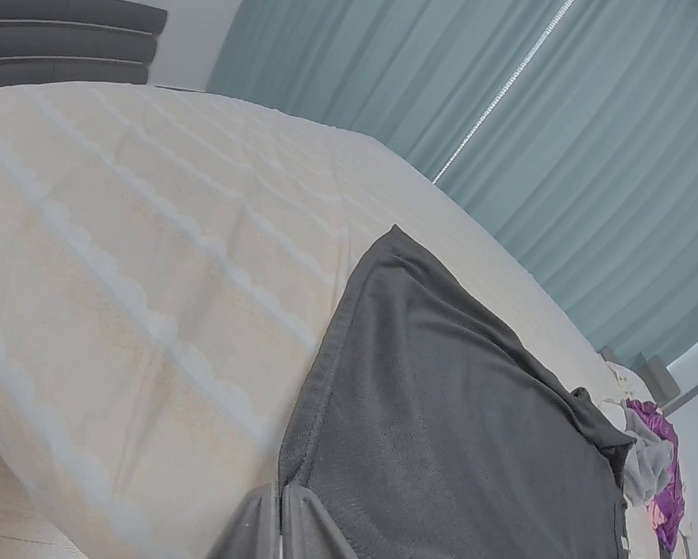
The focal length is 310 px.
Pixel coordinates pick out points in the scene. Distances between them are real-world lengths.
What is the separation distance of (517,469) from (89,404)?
1.026 feet

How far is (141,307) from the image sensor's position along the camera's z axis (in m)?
0.147

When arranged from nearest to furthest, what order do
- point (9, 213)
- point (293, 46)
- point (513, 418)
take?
point (9, 213) → point (513, 418) → point (293, 46)

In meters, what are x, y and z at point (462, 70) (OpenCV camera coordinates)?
(0.592, -1.036, 1.425)

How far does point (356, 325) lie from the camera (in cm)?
23.2

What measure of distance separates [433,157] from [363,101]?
485 mm

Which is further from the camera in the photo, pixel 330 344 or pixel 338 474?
pixel 330 344

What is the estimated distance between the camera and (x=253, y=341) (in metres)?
0.180

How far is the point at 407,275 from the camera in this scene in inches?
13.45

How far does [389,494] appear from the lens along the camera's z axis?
0.472ft

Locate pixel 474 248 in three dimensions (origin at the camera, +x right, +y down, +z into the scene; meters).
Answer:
(0.331, -0.087, 0.825)

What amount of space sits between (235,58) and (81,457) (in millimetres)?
2429

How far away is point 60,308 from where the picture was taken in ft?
0.387

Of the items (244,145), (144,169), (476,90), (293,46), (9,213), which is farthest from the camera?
(293,46)

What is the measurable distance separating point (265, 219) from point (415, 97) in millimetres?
1605

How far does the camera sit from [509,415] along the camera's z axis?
28.1 centimetres

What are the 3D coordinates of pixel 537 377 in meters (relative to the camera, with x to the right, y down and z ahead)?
(0.259, 0.120, 0.387)

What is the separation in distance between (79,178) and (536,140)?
1756 mm

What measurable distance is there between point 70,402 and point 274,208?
0.842 feet

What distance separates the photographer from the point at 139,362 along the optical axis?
12.7 centimetres

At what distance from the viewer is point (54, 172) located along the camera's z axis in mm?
172

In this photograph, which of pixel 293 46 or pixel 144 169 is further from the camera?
pixel 293 46

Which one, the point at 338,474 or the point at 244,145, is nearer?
the point at 338,474
